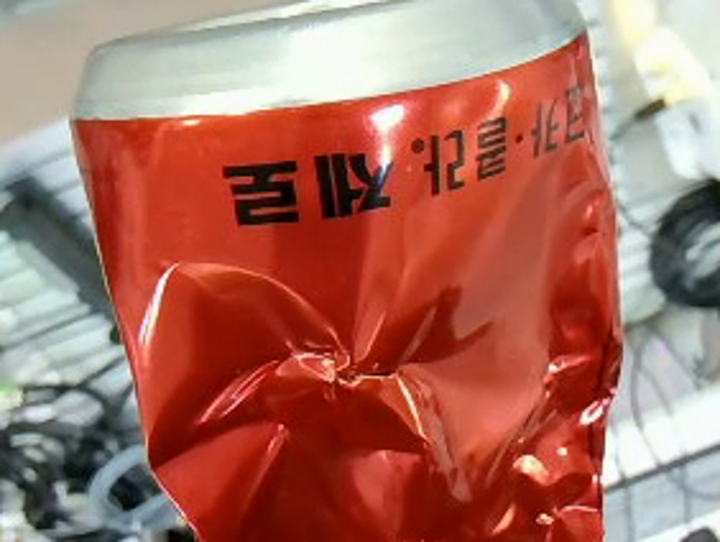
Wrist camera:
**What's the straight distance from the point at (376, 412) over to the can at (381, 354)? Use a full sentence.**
The direct distance between the point at (376, 412) and the can at (381, 354) works out to 0.006 metres.

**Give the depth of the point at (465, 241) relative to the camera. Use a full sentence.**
The distance between the lens and the point at (465, 241) is 0.094 metres.

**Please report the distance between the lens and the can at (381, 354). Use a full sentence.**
The z-distance from the camera to the can at (381, 354) is 0.095 metres.

